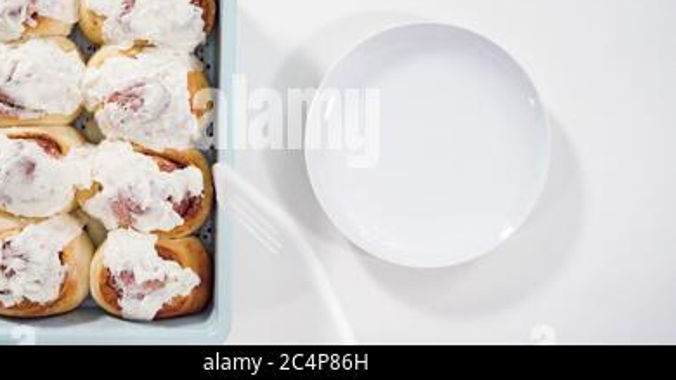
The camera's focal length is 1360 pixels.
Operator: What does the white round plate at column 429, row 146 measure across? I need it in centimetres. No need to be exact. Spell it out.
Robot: twenty-two centimetres
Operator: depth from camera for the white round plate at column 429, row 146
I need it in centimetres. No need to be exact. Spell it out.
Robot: one hundred twenty centimetres
